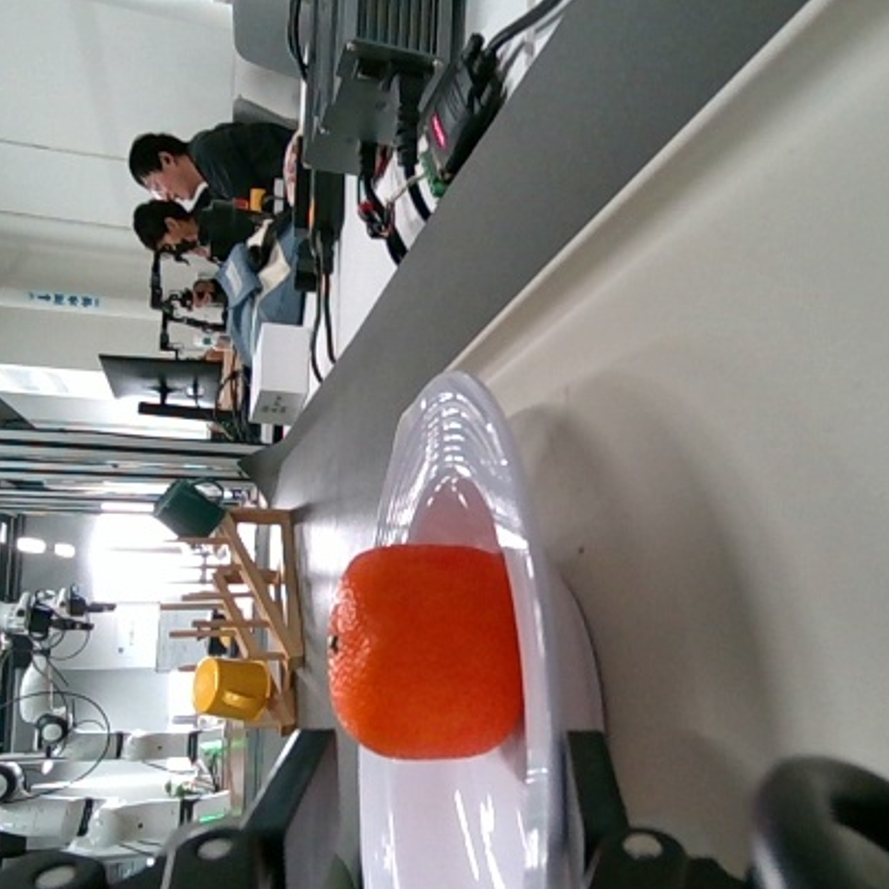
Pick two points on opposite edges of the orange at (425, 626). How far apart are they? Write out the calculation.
Actual span ≈ 6.1 cm
Endpoints: (425, 545), (425, 758)
Apparent span = 758 - 545 = 213 px
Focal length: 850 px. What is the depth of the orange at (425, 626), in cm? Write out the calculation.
Depth = focal length × actual span / apparent span = 850 × 6.1 / 213 = 24.3 cm
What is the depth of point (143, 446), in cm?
142.6
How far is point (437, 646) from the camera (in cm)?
23.4
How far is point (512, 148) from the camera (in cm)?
33.0
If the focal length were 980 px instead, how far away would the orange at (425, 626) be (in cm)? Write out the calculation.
Depth = focal length × actual span / apparent span = 980 × 6.1 / 213 = 28.1 cm
